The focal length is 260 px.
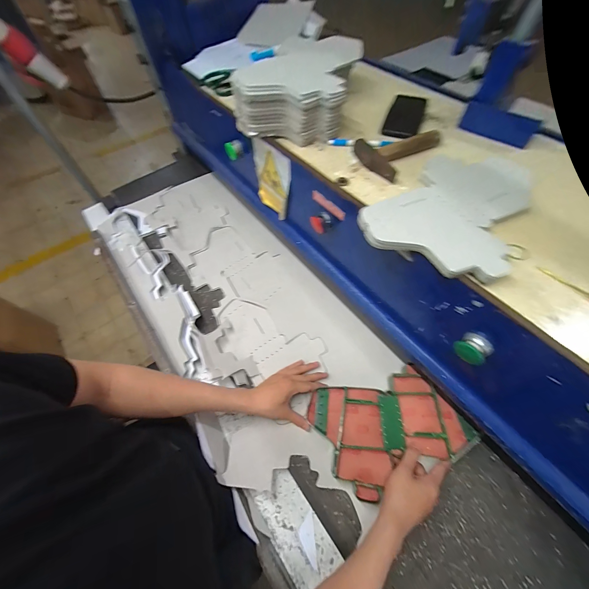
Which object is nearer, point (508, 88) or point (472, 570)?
point (472, 570)

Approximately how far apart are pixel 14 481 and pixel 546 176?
0.73m

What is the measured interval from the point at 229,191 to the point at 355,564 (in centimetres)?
91.4

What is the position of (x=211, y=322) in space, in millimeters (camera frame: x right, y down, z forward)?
(-211, 71, 658)

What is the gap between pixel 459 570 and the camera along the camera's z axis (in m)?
0.41

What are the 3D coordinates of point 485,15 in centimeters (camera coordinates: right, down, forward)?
(32.3, -47.2, 43.9)

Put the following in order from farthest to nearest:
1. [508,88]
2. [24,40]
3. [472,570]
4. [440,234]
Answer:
[24,40], [508,88], [472,570], [440,234]

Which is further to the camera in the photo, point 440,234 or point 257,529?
point 257,529

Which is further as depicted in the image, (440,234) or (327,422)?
(327,422)

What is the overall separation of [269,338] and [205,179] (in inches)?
25.23

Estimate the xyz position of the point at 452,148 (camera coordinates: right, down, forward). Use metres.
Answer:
(0.300, -0.278, 0.492)

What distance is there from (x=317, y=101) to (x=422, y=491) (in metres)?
0.67

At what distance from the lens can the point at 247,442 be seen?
513 millimetres

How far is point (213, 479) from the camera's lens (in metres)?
0.45

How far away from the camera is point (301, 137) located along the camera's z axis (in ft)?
1.65

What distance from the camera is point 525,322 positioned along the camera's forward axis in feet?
1.01

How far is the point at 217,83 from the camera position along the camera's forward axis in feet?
2.09

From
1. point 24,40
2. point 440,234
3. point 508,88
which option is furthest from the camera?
point 24,40

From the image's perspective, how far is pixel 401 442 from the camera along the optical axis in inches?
19.11

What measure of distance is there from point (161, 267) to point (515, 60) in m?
0.85

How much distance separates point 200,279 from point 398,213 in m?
0.53

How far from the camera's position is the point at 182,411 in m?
0.45

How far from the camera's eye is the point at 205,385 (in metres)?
0.48
